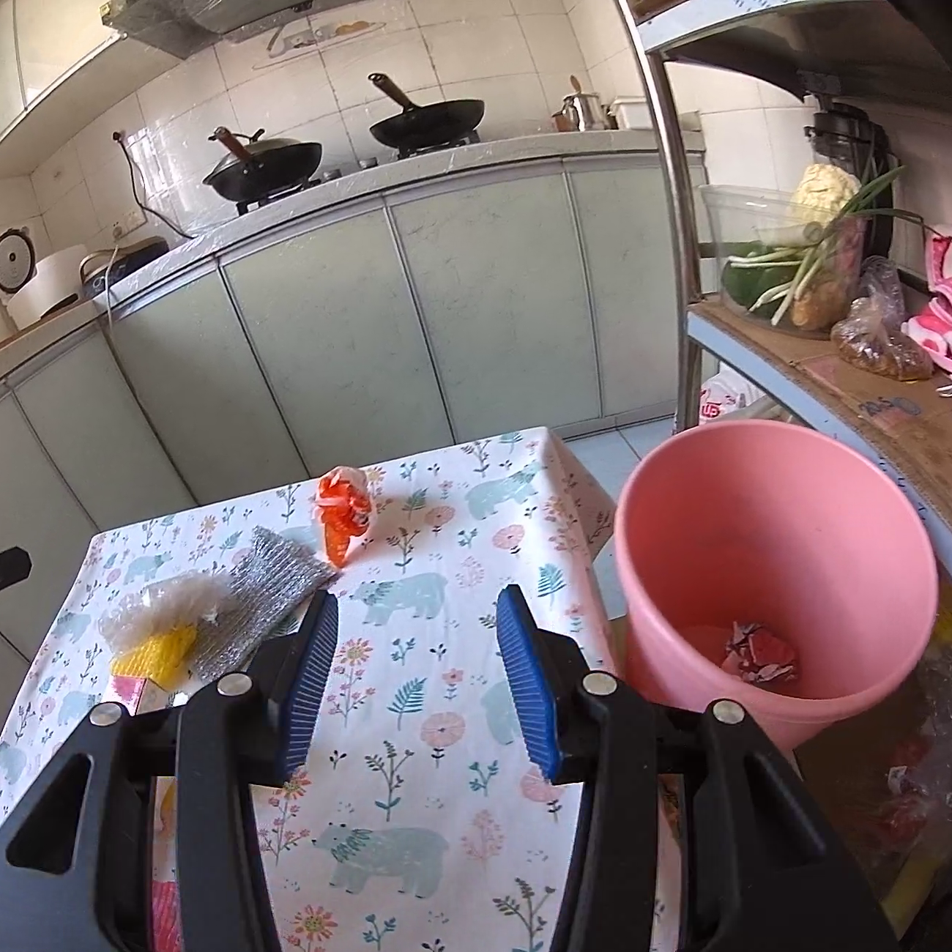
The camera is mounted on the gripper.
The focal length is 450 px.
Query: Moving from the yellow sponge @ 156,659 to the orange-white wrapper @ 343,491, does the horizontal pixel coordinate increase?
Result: Yes
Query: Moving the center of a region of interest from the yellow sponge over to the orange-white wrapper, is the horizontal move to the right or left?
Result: Right
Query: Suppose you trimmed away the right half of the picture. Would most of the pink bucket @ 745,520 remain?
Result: No
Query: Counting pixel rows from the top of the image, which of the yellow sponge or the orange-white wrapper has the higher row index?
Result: The yellow sponge
